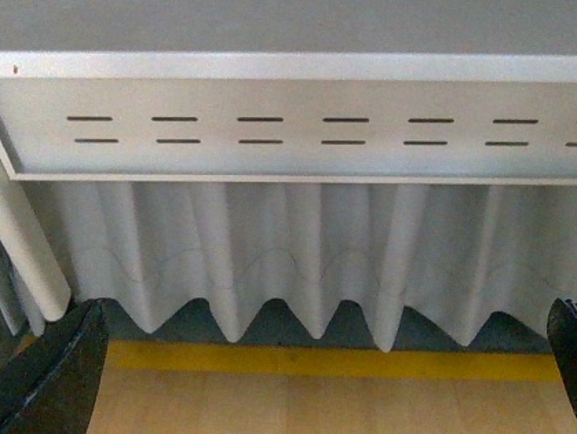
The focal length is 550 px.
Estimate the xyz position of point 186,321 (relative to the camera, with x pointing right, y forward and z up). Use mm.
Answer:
(-160, 868, -164)

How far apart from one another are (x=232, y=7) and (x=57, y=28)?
13.4cm

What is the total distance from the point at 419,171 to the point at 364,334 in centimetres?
38.0

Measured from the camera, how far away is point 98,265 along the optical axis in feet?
2.53

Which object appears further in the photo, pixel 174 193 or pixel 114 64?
pixel 174 193

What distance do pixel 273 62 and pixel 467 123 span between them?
0.898ft

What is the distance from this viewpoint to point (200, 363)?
85.4 centimetres

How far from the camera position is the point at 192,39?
0.37 m

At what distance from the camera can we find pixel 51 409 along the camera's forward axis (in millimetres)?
80

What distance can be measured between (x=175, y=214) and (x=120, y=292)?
0.15 metres

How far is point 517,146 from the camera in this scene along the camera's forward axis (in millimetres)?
559

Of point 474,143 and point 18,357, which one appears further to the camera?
point 474,143

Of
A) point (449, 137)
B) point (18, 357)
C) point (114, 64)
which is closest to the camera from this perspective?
point (18, 357)

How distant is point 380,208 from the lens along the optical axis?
0.72 metres

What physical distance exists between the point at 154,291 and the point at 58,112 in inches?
12.87

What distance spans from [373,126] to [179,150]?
0.663ft

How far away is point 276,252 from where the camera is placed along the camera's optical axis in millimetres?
763

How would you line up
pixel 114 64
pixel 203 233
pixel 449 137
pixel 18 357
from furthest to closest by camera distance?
pixel 203 233, pixel 449 137, pixel 114 64, pixel 18 357

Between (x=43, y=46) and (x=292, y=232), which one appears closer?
(x=43, y=46)

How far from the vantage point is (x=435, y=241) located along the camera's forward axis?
776mm

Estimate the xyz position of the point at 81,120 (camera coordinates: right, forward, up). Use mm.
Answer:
(-205, 534, 96)

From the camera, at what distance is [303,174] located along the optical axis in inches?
23.29

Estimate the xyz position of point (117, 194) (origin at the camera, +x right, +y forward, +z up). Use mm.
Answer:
(-216, 688, 28)
